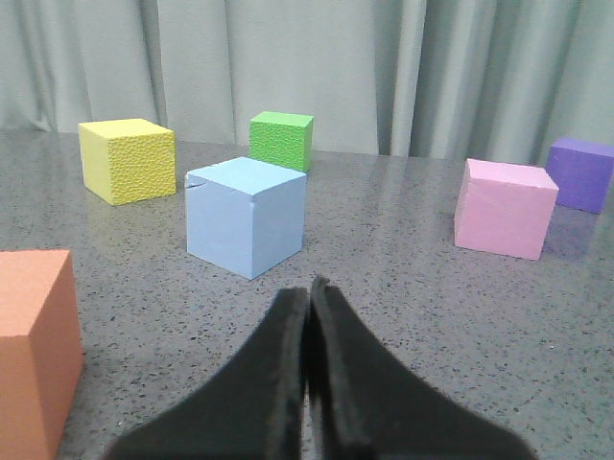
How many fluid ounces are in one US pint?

There are 16 US fluid ounces in one US pint.

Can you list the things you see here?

Colored blocks, speckled surface, pale curtain, dark gripper.

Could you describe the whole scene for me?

Blocks in various colors sit apart from each other on a dark speckled surface. A pale, folded curtain-like backdrop hangs behind them, and a dark, blurry pointed shape rises from the bottom of the view.

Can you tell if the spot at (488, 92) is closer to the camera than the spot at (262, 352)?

No

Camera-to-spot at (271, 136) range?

Approx. 49.5 cm

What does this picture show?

It shows several plain colored blocks spread out on a speckled grey surface, with a dark gripper part reaching in from below.

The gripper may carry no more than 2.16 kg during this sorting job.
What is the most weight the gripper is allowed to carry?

The gripper may carry at most 2.16 kg.

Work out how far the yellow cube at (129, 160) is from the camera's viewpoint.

Approx. 40.2 cm

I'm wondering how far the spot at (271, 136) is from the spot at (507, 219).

Approx. 24.8 cm

